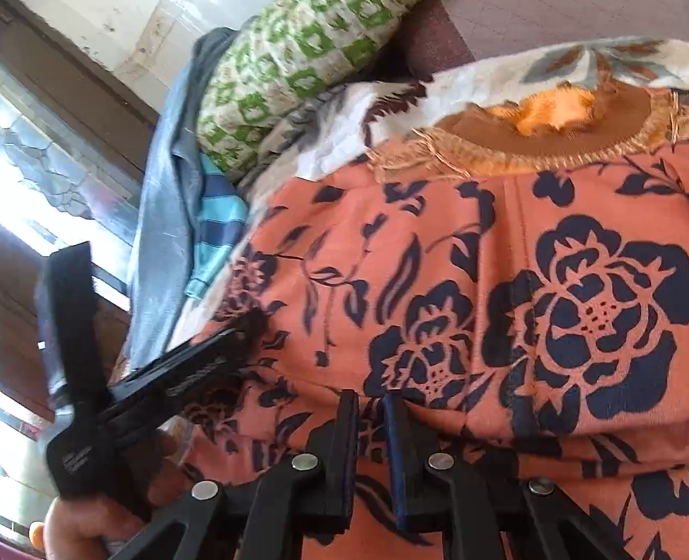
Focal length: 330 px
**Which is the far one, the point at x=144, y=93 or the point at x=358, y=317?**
The point at x=144, y=93.

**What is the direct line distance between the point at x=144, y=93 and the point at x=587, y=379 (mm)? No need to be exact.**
~1298 millimeters.

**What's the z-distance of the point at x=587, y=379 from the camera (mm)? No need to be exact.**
~85 millimeters.

